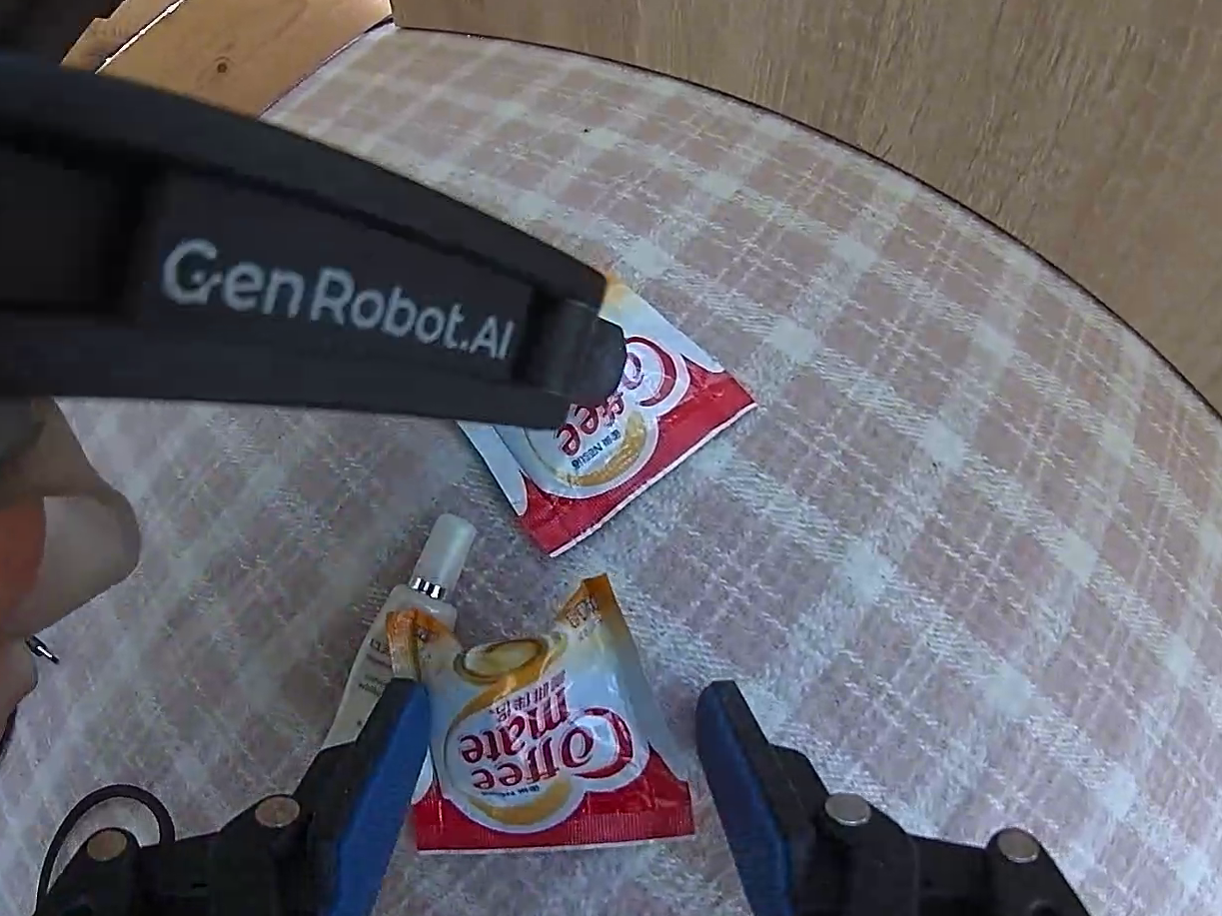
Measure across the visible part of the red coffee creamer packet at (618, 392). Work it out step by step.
Real size: about 5.9 cm
Edges: (499, 485), (689, 338)
Size in pixels = sqrt((689 - 499)^2 + (485 - 338)^2) = 240 px
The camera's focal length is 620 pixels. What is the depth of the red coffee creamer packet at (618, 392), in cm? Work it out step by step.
Distance from the camera = focal length * real size / size in pixels = 620 * 5.9 / 240 = 15.2 cm
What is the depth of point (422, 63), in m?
0.23
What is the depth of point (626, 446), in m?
0.14
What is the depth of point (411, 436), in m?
0.15
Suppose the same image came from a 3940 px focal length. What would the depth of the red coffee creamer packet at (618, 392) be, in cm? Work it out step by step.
Distance from the camera = focal length * real size / size in pixels = 3940 * 5.9 / 240 = 96.9 cm
